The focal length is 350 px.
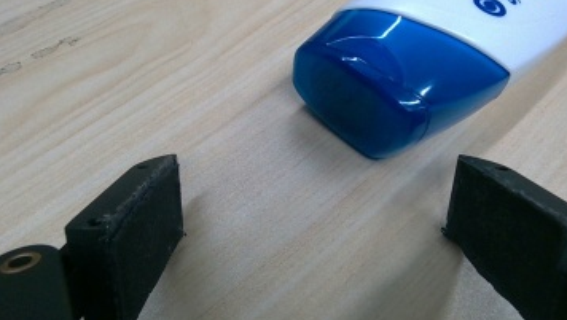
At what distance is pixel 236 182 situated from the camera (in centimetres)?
11.3

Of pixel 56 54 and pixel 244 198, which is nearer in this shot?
pixel 244 198

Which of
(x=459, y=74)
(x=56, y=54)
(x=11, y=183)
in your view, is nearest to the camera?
(x=459, y=74)

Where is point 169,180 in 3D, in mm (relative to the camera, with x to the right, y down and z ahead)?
(-27, 5, 83)

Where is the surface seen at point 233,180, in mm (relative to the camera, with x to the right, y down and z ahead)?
(-16, 7, 113)

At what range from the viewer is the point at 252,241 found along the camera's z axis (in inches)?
4.12

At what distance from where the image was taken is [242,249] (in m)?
0.104

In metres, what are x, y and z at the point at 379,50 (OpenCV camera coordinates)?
(0.026, -0.030, 0.092)

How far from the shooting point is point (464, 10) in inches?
3.86

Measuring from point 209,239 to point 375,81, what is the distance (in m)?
0.066

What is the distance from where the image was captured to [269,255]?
103 millimetres

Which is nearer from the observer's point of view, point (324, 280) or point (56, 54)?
point (324, 280)

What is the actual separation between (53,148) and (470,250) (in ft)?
0.435

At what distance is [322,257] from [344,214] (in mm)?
15

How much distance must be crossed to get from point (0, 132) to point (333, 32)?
120 millimetres

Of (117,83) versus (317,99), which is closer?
(317,99)

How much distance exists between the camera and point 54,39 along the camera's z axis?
0.142 meters

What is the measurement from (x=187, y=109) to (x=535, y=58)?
11.6 cm

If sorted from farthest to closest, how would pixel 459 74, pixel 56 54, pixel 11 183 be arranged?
pixel 56 54, pixel 11 183, pixel 459 74

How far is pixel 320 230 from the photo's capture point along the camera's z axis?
4.19 inches

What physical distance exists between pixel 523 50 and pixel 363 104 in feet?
0.170

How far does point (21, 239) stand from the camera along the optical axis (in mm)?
105

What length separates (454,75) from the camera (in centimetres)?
9.3
